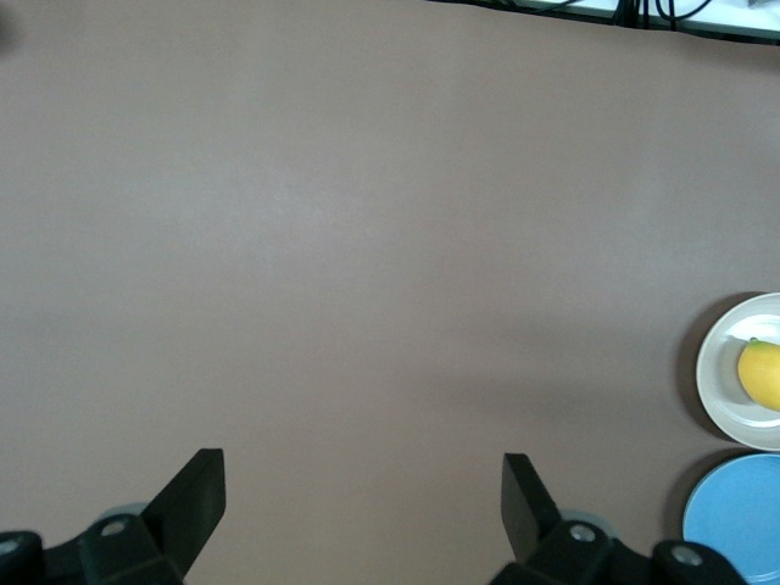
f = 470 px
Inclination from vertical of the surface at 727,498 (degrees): 88°
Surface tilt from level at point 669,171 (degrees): 0°
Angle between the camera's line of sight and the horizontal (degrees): 87°
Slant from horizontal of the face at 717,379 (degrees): 6°
